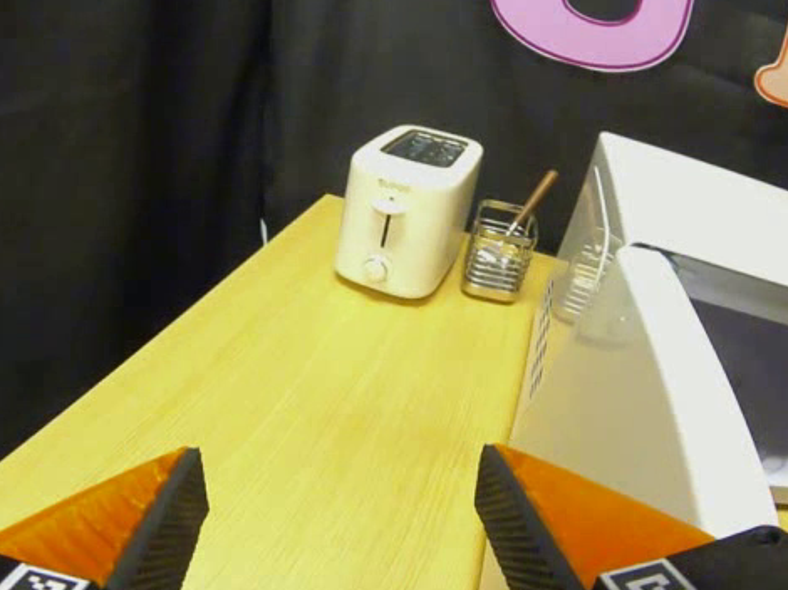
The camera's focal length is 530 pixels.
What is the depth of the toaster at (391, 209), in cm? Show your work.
Actual size ≈ 13.1 cm
Opposite edges: (346, 201), (464, 224)
Size in pixels = √((464 − 346)² + (224 − 201)²) = 120 px
Distance from the camera = focal length × actual size ÷ size in pixels = 530 × 13.1 ÷ 120 = 57.9 cm
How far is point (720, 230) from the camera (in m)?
0.278
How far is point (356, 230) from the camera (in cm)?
58.2
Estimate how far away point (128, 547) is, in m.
0.084
